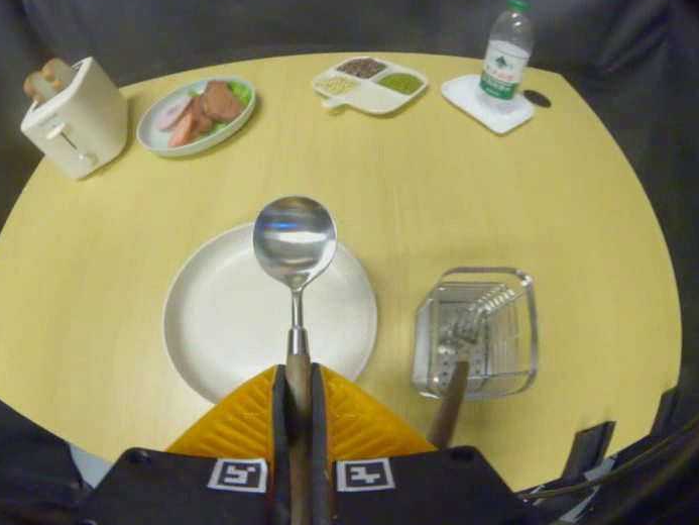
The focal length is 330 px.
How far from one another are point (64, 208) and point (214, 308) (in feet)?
1.325

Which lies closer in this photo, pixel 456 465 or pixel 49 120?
pixel 456 465

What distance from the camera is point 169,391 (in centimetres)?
27.7

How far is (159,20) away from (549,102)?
3.000 feet

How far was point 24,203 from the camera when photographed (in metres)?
0.437

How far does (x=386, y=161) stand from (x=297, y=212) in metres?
0.276

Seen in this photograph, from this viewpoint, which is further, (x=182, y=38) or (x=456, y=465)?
(x=182, y=38)

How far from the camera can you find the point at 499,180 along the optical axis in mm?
389

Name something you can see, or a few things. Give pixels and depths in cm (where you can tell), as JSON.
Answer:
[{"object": "water bottle", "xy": [507, 58]}, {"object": "cream toaster", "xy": [75, 119], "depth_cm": 32.5}, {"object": "spoon", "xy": [295, 242], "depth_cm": 17.2}, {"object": "wire cutlery holder", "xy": [477, 332]}, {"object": "white plate", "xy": [216, 324], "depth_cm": 31.0}, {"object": "round table", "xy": [105, 214], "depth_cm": 39.7}]

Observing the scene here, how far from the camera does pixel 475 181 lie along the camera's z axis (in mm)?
389

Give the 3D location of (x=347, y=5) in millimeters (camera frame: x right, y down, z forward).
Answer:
(24, -631, 503)

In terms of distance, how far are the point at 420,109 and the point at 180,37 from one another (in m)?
0.653

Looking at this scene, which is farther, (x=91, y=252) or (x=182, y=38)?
(x=182, y=38)

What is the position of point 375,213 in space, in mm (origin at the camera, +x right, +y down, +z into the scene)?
(31, -63, 372)

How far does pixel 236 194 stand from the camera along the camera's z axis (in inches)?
15.66

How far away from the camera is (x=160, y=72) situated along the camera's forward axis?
669mm

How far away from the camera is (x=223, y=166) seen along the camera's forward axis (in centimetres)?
42.6

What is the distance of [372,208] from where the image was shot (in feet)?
1.231
